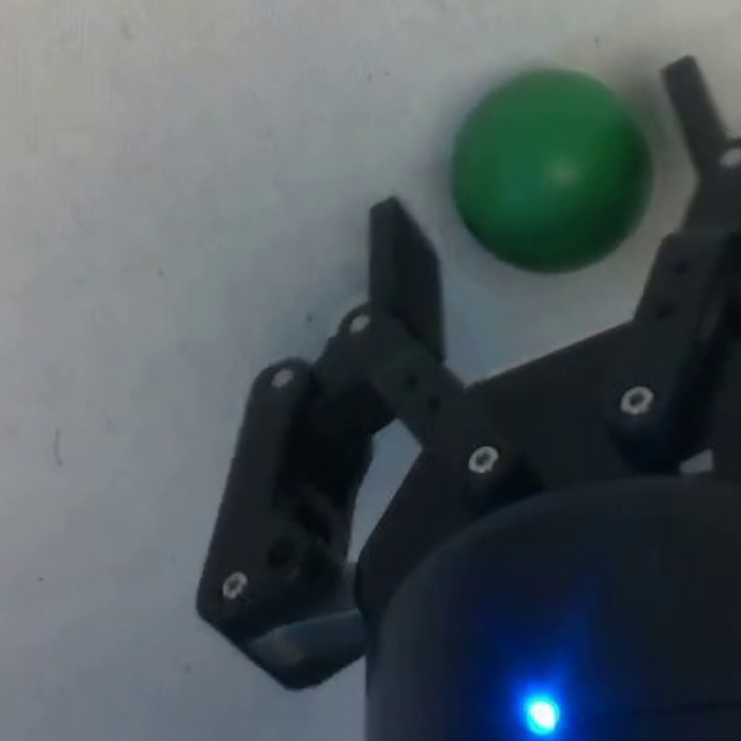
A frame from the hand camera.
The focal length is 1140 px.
Operator: Give your best guess for how wide the ball is.
Robot: about 42 millimeters
Operator: Estimate the distance between the camera and the ball.
Robot: about 231 millimeters
